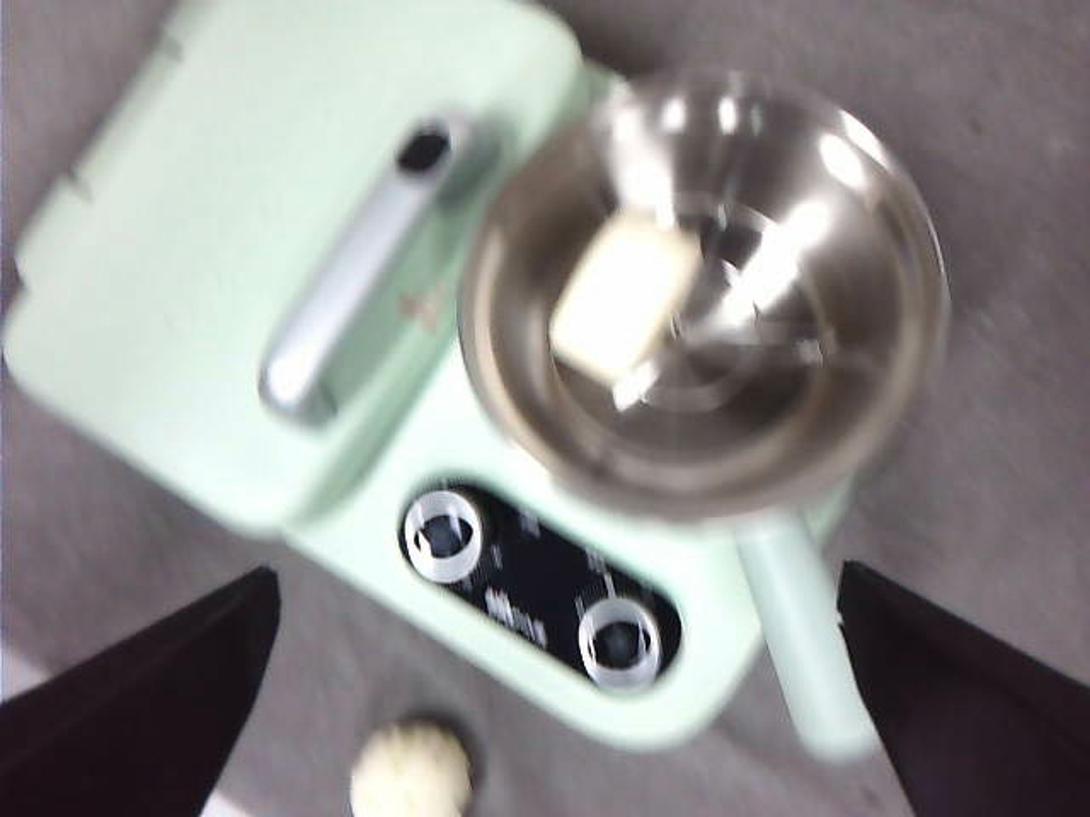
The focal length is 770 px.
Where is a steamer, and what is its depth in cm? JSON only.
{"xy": [510, 365], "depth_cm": 25.8}
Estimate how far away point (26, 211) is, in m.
0.424
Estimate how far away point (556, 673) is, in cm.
32.6
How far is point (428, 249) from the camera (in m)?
0.302
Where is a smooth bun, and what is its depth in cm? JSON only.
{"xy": [413, 777], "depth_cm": 35.4}
